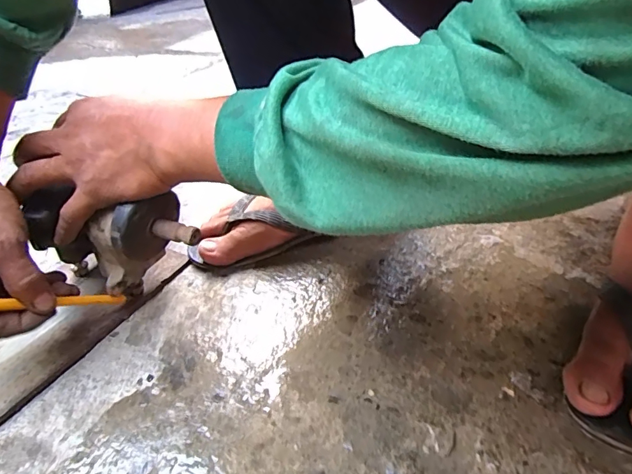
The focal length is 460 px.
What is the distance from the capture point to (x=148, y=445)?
30.5 centimetres

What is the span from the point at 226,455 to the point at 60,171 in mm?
234

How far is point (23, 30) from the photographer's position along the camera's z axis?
300 mm

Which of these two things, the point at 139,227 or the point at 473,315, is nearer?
the point at 139,227

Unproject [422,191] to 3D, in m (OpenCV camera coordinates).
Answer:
(0.041, -0.018, 0.178)

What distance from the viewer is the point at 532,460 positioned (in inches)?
11.24

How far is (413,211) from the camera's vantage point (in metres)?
0.18

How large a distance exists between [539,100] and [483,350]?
10.13 inches

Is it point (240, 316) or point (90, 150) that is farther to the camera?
point (240, 316)

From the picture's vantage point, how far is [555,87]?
0.13 m

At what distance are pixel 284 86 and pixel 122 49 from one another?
5.468 feet

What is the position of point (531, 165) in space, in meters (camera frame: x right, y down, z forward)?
(0.067, -0.022, 0.146)

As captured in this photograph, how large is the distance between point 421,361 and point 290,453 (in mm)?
118

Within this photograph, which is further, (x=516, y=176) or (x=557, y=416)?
(x=557, y=416)

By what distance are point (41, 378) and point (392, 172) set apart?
33.0cm

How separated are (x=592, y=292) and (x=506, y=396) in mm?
141

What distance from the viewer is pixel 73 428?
1.049 ft

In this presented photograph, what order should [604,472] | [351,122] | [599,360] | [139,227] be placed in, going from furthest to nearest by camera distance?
1. [139,227]
2. [599,360]
3. [604,472]
4. [351,122]

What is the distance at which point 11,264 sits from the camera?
0.30m

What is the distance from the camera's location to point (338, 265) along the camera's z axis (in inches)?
17.81

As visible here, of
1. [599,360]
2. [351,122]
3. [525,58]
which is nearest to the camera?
[525,58]

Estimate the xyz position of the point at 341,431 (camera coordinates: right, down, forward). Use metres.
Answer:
(0.016, 0.129, 0.307)

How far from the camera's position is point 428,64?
6.87 inches
